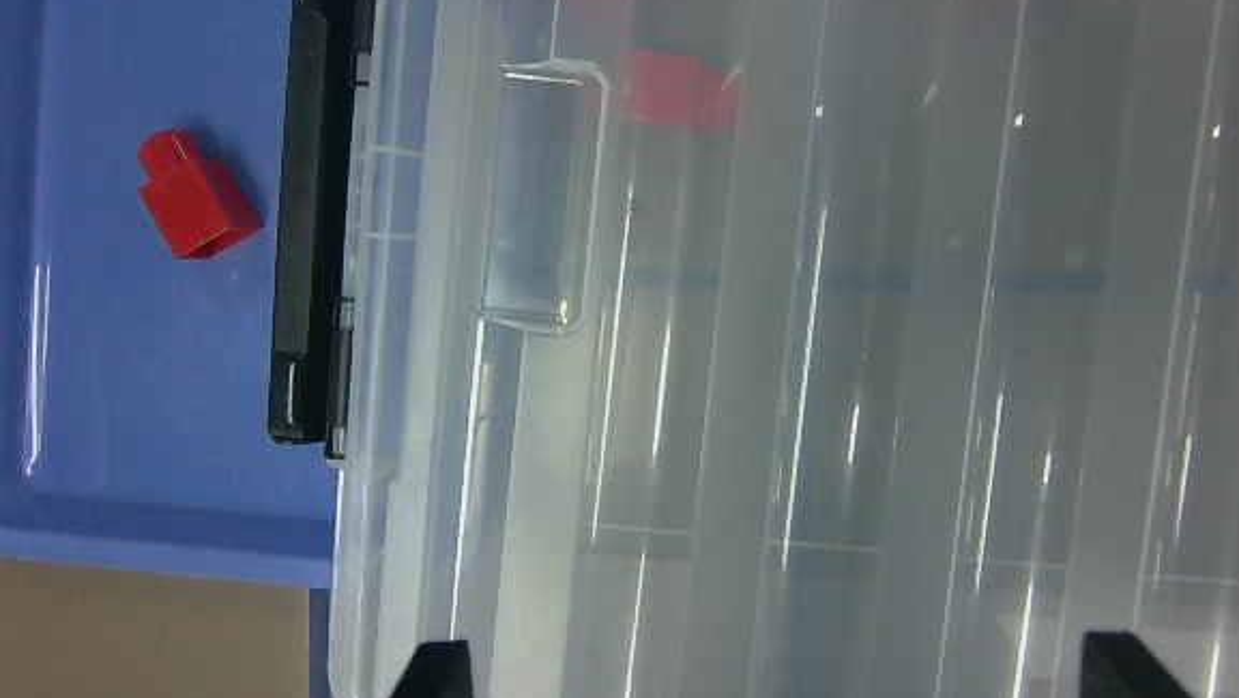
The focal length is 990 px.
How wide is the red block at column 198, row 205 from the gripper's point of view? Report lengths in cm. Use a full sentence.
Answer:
For the red block at column 198, row 205, the width is 3.9 cm.
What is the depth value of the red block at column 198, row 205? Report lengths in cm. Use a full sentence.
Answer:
The red block at column 198, row 205 is at a depth of 45.7 cm.
